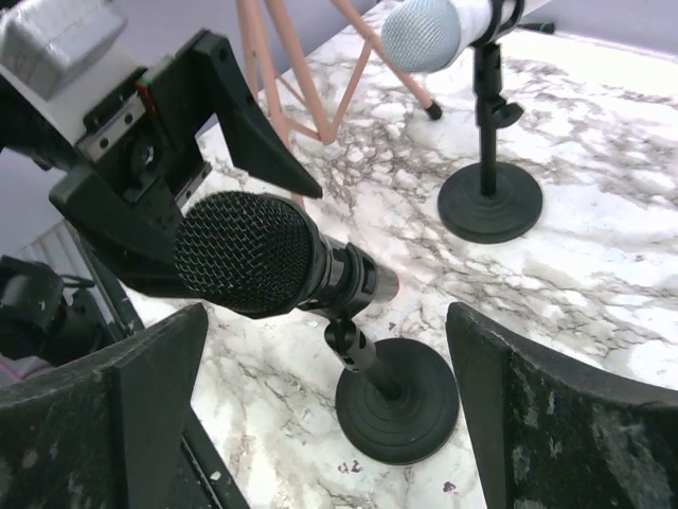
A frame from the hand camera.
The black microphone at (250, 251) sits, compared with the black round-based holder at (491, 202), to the left in the photo.
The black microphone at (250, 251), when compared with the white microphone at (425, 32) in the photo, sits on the left.
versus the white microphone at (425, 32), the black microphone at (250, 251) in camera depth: closer
